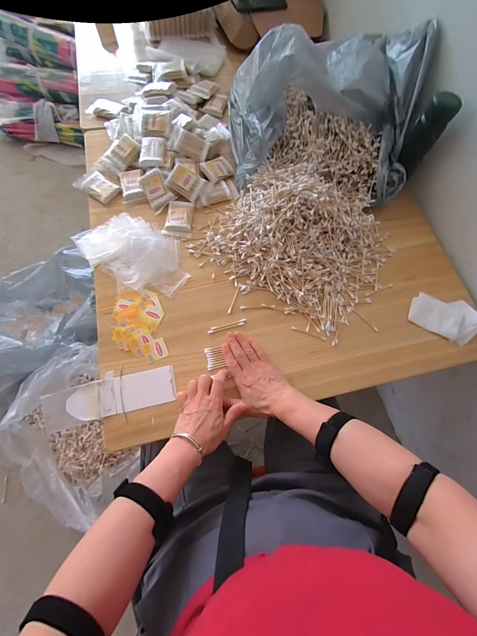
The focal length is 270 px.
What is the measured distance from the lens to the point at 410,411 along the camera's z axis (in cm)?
74.9

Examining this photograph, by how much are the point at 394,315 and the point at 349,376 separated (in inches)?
6.14

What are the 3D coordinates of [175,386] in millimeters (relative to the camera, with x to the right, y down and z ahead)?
(-111, 120, 470)

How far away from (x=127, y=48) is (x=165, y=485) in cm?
139.8

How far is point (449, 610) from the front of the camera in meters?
0.17

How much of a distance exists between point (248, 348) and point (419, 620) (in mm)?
358

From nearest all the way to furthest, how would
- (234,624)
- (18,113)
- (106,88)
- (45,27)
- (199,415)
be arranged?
(234,624) < (199,415) < (106,88) < (45,27) < (18,113)

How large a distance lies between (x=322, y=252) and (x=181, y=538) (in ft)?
1.73

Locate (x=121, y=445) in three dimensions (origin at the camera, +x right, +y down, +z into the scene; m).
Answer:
(-0.190, 0.208, 0.435)

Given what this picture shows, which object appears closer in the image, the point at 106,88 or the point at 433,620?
the point at 433,620

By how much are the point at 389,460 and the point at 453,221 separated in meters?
0.52

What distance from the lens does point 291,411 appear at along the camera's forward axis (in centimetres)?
39.9

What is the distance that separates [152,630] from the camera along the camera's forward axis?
0.959 ft

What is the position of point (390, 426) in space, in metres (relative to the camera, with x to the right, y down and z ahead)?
(0.480, 0.343, 0.843)

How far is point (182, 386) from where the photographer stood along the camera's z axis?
0.47 m

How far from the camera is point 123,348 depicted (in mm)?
482

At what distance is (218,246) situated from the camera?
0.56 meters

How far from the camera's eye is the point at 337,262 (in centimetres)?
54.1

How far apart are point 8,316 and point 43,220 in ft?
1.52

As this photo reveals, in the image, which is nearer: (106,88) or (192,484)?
(192,484)

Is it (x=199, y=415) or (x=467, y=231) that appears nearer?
(x=199, y=415)

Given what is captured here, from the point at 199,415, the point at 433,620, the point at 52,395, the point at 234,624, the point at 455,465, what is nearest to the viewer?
the point at 433,620

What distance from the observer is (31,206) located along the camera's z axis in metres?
1.14
